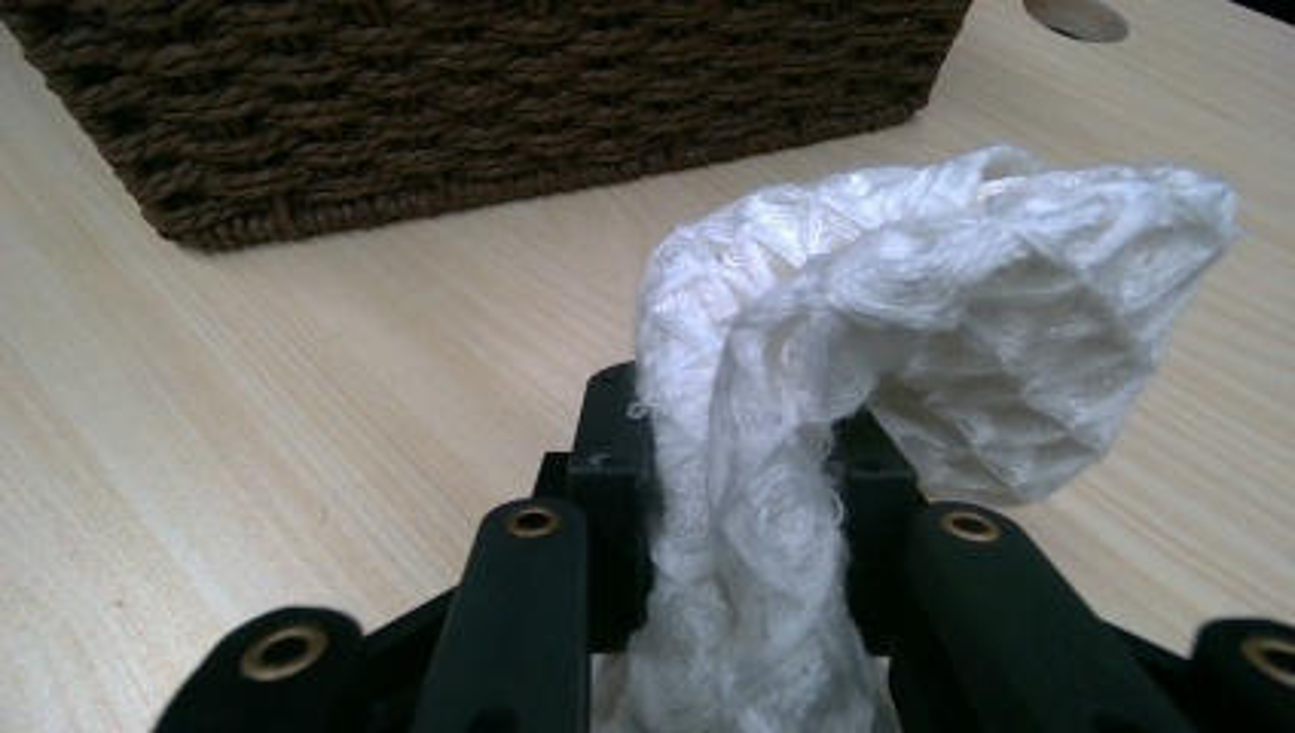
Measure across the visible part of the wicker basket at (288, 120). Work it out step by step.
Real size ≈ 24.6 cm
Edges: (80, 123), (893, 123)
Apparent size = 893 - 80 = 813 px
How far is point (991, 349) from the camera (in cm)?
7.9
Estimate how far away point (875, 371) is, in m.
0.081
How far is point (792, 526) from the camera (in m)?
0.073
